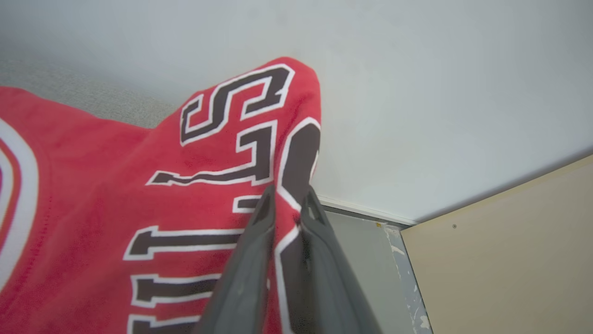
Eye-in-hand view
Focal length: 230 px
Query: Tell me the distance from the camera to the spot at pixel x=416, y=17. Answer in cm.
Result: 27.7 cm
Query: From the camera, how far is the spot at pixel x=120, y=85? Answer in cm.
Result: 31.2 cm
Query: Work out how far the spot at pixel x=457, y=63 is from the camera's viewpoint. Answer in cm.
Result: 32.5 cm
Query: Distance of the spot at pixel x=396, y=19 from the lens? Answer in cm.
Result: 27.8 cm
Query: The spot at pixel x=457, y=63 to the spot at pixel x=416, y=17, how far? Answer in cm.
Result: 10.6 cm
